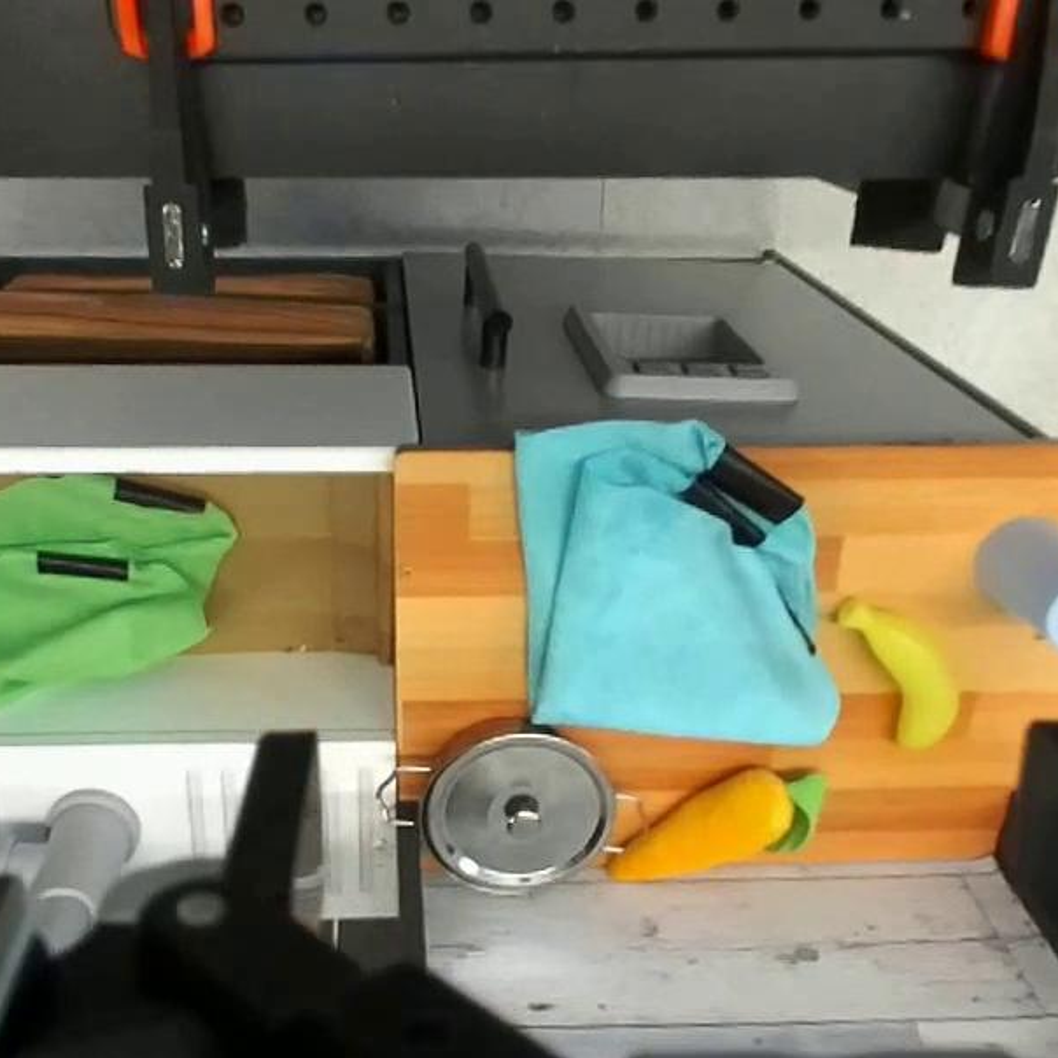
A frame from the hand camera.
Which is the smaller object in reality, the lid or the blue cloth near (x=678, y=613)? The lid.
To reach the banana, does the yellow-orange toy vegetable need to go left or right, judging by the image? Right.
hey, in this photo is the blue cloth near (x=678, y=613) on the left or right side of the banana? Left.
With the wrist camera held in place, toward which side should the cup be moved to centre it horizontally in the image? Left.
